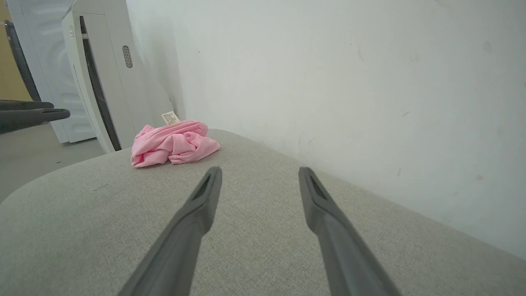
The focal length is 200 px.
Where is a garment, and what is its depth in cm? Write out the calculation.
Location: (172, 144)
Edges: (132, 148), (211, 138)
Span in pixels = √((211 − 132)² + (148 − 138)²) = 80 px
Actual span ≈ 15.2 cm
Distance from the camera = focal length × actual span / span in pixels = 200 × 15.2 / 80 = 38.0 cm
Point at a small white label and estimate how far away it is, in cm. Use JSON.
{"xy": [170, 118], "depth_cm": 40.1}
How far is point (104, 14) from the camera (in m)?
0.729
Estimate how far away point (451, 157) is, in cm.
37.6
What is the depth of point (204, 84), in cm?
89.1
